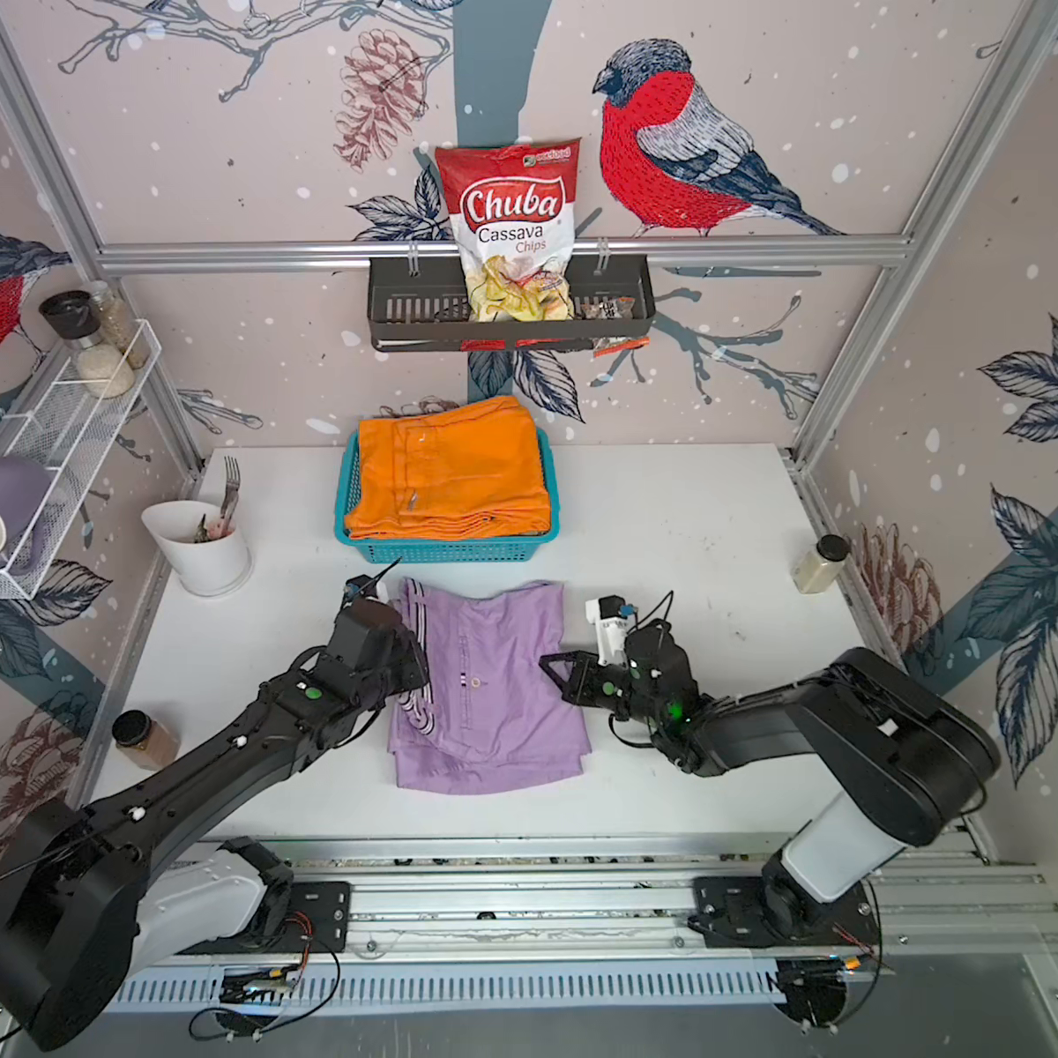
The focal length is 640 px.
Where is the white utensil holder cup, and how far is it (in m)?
(208, 553), 0.958 m
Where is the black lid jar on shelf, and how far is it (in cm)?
(78, 315), 79.2 cm
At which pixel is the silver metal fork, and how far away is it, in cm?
(229, 499), 103.1 cm
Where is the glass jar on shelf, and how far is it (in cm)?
(115, 316), 86.5 cm
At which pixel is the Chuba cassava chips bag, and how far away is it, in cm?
(510, 203), 81.4 cm
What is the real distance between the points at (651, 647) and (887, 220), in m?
0.731
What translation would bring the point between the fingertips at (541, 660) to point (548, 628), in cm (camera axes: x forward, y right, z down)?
1.8, 1.2, -4.3
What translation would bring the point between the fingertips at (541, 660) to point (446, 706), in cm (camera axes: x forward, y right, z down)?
-4.9, -13.4, 5.0
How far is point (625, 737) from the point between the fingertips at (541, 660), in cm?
15.9
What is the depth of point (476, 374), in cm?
116.1
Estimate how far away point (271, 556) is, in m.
1.093
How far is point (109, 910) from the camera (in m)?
0.396
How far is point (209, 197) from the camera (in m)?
0.904
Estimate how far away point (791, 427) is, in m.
1.244
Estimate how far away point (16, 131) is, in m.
0.799
